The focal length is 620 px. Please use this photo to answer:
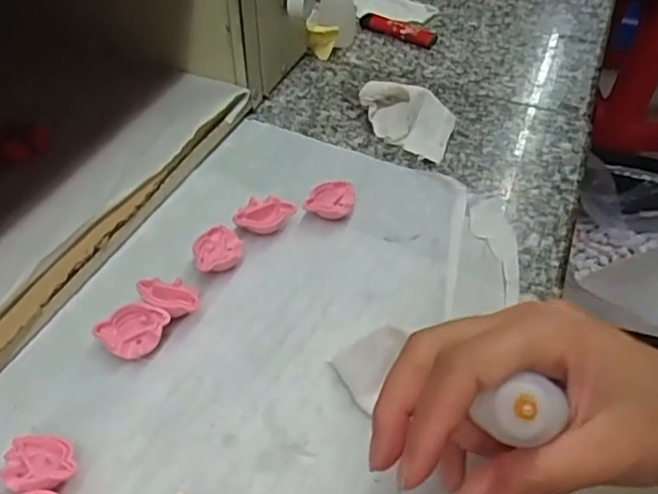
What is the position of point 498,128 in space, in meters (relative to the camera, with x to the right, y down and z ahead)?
(0.131, -0.092, 0.478)

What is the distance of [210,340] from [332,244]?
0.101 m

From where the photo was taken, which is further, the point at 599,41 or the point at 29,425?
the point at 599,41

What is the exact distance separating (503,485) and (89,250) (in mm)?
258

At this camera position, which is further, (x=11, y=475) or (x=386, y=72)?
(x=386, y=72)

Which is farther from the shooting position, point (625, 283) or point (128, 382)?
point (625, 283)

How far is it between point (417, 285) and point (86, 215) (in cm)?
20.3

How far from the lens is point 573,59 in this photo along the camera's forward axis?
57.2cm

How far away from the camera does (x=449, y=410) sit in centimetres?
18.7

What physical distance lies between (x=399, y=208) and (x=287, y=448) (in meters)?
0.180

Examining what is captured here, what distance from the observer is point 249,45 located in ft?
1.479

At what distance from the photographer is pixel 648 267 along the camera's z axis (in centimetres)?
127.7

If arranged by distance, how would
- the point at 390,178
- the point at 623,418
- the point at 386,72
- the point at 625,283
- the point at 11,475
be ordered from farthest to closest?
1. the point at 625,283
2. the point at 386,72
3. the point at 390,178
4. the point at 11,475
5. the point at 623,418

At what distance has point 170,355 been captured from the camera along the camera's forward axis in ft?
1.046

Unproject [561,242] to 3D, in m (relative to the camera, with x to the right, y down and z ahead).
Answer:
(0.146, -0.003, 0.389)

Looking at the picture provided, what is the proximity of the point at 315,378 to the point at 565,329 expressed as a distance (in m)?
0.150

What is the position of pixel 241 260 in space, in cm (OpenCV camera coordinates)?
(-5.1, 0.8, 36.1)

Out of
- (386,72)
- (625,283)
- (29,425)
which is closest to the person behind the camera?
(29,425)

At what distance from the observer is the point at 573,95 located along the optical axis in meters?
0.529

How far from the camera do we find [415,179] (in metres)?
0.427

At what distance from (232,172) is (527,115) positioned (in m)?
0.243

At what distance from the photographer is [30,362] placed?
1.037 ft

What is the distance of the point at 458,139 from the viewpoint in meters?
0.466
